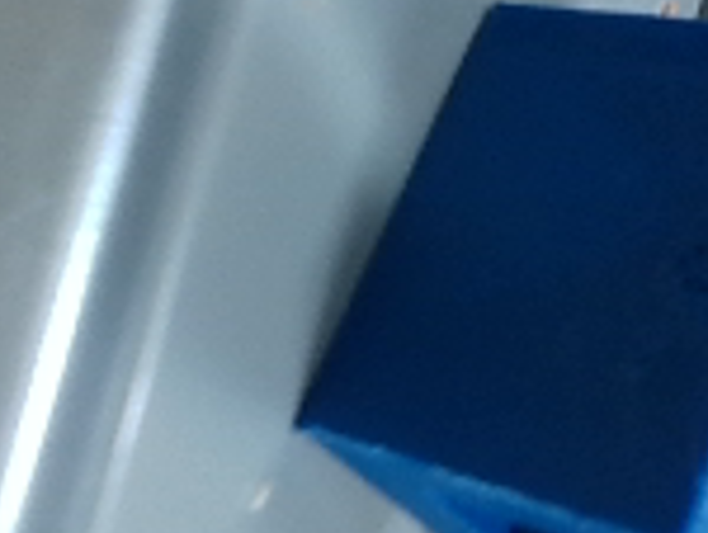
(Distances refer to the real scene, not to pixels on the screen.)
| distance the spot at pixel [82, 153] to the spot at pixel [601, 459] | 2 inches. |
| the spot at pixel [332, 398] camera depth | 5 inches. |
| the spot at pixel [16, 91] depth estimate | 4 inches. |
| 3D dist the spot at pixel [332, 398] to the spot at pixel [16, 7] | 2 inches. |
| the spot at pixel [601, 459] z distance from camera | 5 inches. |
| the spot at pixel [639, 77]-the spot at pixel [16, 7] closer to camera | The spot at pixel [16, 7]. |
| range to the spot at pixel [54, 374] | 4 inches. |
